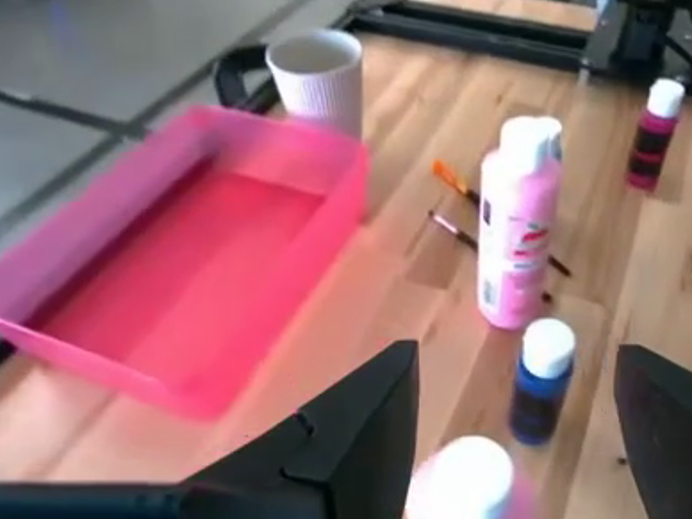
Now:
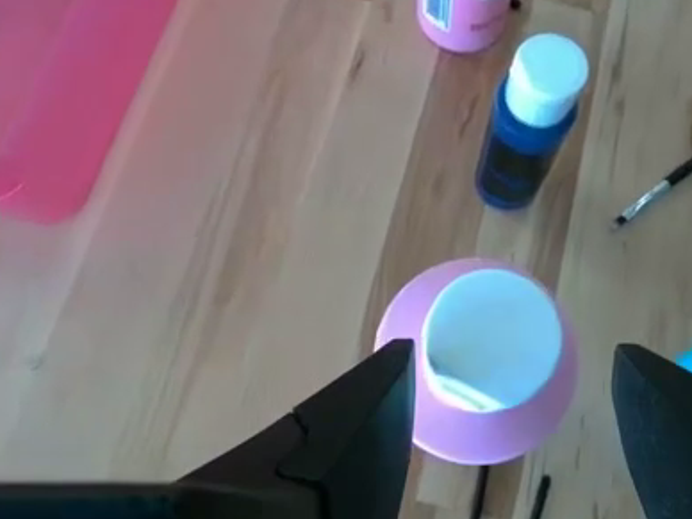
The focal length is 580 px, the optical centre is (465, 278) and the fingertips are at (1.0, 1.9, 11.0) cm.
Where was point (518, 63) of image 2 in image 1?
[528, 334]
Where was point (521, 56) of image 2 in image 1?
[530, 329]
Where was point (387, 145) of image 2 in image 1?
[444, 388]
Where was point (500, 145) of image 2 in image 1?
[521, 392]
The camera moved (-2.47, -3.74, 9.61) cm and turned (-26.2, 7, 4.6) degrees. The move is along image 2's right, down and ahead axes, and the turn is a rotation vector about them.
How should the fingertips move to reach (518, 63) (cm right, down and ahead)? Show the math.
Match in image 1: (528, 334)
Lens distortion: small
With the camera's turn undone = (528, 334) rotated by (26.2, -7, -4.6) degrees = (451, 57)
Shift in x = 451 − 518 = -67 px
Pixels from centre = 451 − 465 = -14 px
Depth = (focal length × move right − pixels from centre × move ahead) / shift = (580 × (-2.47) − (-14) × 9.61) / (-67) = (-1432.6 − (-134.54)) / (-67) = -1298.06 / (-67) = 19.4 cm
Right of the camera = (x − centre x) × depth / focal length = (518 − 465) × 19.4 / 580 = 1.8 cm
Down from the camera = (y − centre y) × depth / focal length = (63 − 278) × 19.4 / 580 = -7.2 cm
Offset = (right, down, depth) − fingertips = (1.8, -7.2, 19.4) − (1.0, 1.9, 11.0) = (0.8, -9.1, 8.4) cm
Between the fingers? no
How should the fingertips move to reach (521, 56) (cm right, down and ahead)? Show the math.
Match in image 1: (530, 329)
Lens distortion: small
With the camera's turn undone = (530, 329) rotated by (26.2, -7, -4.6) degrees = (453, 51)
Shift in x = 453 − 521 = -68 px
Pixels from centre = 453 − 465 = -12 px
Depth = (focal length × move right − pixels from centre × move ahead) / shift = (580 × (-2.47) − (-12) × 9.61) / (-68) = (-1432.6 − (-115.32)) / (-68) = -1317.28 / (-68) = 19.4 cm
Right of the camera = (x − centre x) × depth / focal length = (521 − 465) × 19.4 / 580 = 1.9 cm
Down from the camera = (y − centre y) × depth / focal length = (56 − 278) × 19.4 / 580 = -7.4 cm
Offset = (right, down, depth) − fingertips = (1.9, -7.4, 19.4) − (1.0, 1.9, 11.0) = (0.9, -9.3, 8.4) cm
Between the fingers? no
